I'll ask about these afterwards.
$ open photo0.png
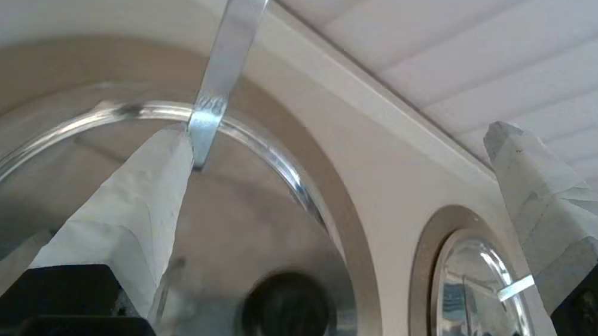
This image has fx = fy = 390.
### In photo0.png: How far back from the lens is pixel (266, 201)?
28.0 centimeters.

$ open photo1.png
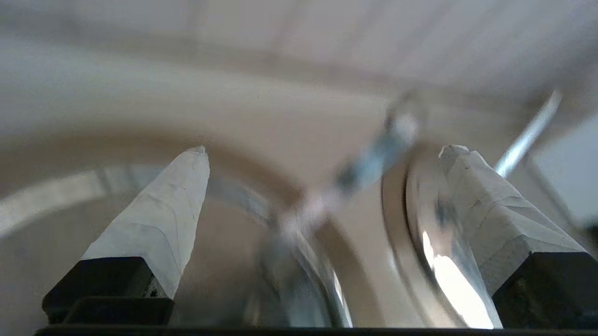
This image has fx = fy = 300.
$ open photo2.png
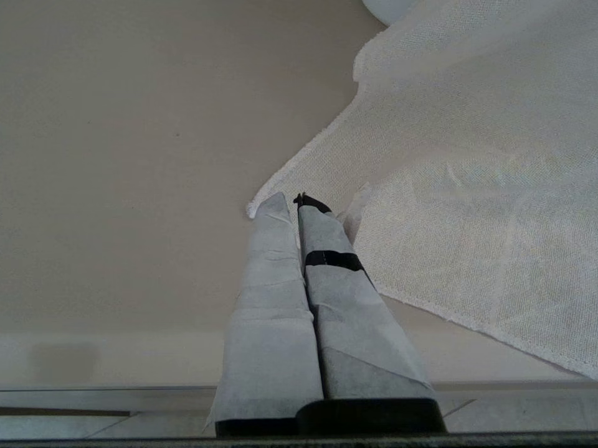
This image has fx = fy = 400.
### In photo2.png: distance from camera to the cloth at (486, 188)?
18.4 centimeters.

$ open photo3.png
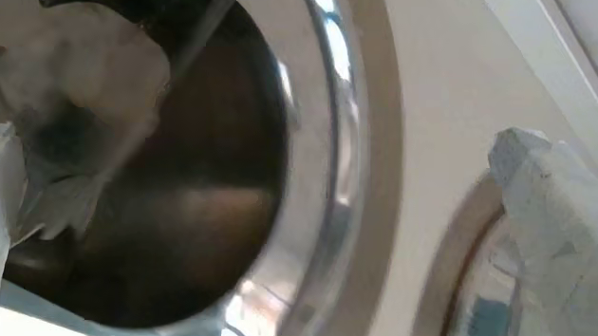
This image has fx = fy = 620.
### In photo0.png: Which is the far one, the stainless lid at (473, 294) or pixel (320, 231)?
The stainless lid at (473, 294).

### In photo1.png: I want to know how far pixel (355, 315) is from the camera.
23.6 centimeters.

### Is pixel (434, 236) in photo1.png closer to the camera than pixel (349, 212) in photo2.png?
No.

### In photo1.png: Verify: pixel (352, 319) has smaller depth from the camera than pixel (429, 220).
Yes.

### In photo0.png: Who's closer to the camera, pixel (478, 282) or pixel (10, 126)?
Pixel (10, 126).

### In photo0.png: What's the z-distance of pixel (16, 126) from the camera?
18.3 centimeters.

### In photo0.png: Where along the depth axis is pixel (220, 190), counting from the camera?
25.5 centimeters.

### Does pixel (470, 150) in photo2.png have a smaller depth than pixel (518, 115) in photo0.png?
Yes.

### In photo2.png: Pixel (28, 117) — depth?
20.5 centimeters.

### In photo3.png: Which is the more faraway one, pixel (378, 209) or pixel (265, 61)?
Pixel (378, 209).

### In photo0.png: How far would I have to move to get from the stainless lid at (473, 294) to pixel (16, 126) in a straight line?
44.3 centimeters.

